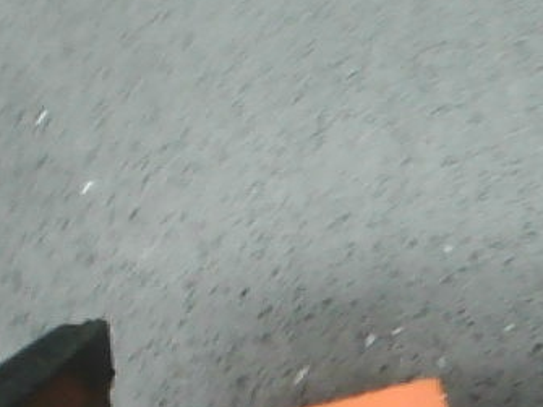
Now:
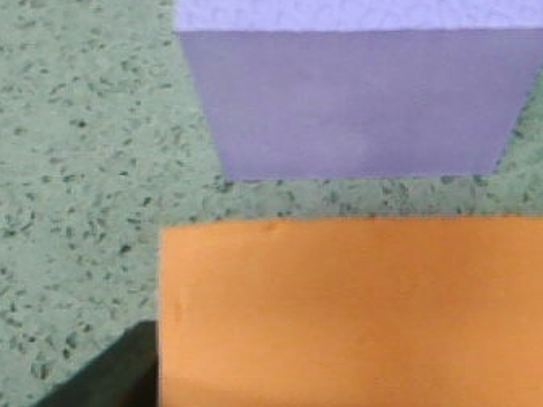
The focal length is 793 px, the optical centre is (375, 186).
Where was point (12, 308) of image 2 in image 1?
out of view
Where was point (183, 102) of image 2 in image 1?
out of view
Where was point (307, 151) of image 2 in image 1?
out of view
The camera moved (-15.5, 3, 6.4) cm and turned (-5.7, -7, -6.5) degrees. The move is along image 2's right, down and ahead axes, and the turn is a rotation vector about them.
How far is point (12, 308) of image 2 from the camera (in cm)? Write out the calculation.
Match in image 1: out of view, so can't triangulate
Estimated depth ≈ 16.4 cm
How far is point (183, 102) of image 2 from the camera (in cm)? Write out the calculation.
Match in image 1: out of view, so can't triangulate
Estimated depth ≈ 18.4 cm
